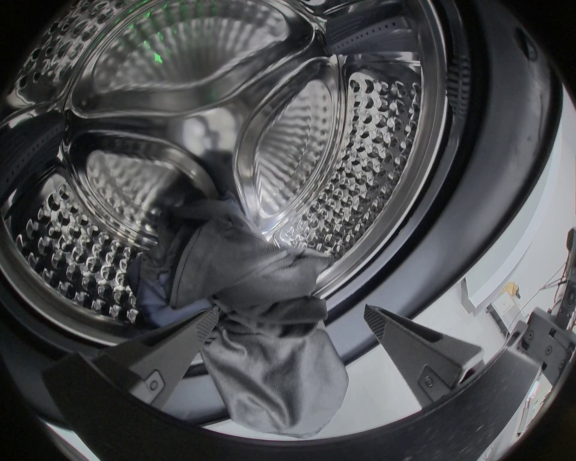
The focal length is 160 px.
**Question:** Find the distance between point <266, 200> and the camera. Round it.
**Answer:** about 32 centimeters

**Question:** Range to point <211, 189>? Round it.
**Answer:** about 23 centimeters

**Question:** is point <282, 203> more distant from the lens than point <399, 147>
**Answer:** yes

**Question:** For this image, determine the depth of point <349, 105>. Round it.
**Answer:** about 24 centimeters

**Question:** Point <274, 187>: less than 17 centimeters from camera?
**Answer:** no

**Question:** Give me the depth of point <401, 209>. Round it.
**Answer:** about 13 centimeters

